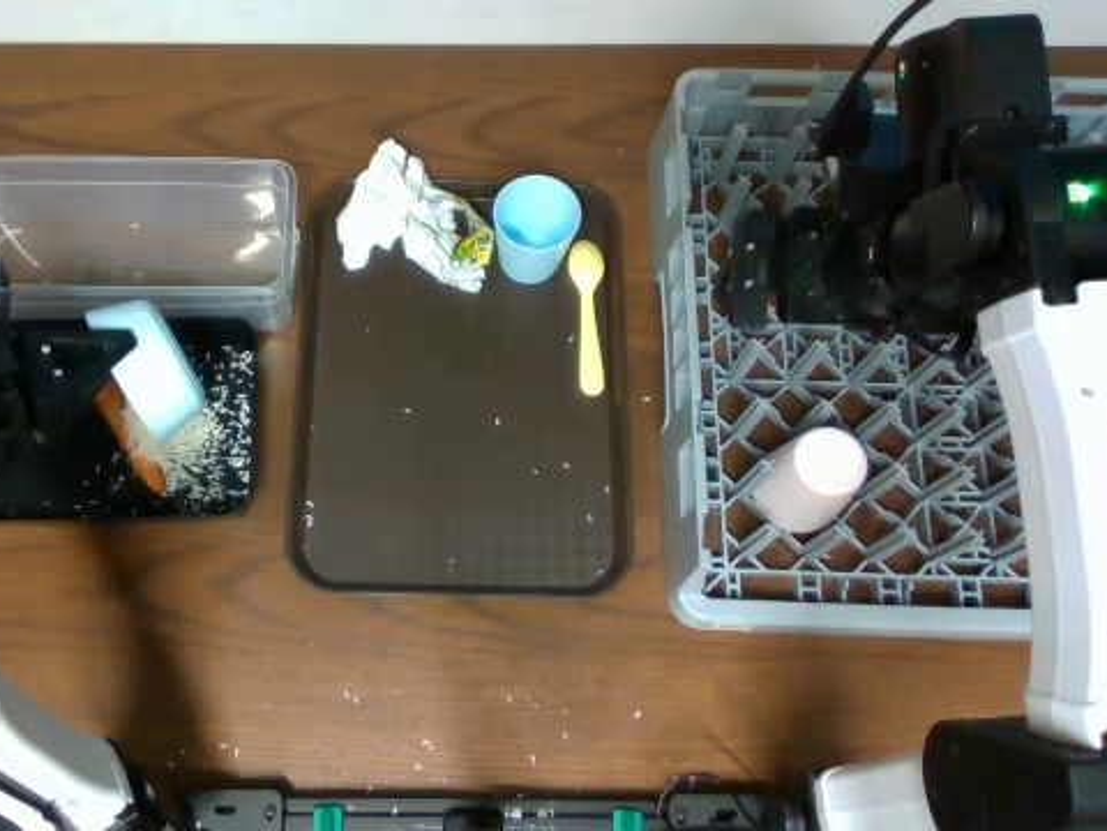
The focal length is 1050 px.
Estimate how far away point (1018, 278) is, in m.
0.416
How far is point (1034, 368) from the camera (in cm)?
42.1
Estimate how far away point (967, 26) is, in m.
0.473
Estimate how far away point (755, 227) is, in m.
0.607
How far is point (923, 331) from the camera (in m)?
0.606
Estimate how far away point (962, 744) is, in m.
0.460
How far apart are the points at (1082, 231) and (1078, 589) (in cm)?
14.0
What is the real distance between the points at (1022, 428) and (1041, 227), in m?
0.083
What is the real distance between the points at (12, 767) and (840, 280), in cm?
52.4
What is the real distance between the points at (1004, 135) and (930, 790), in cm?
30.3
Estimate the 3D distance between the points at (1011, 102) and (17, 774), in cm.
60.0
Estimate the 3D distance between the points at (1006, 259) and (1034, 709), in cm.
18.4
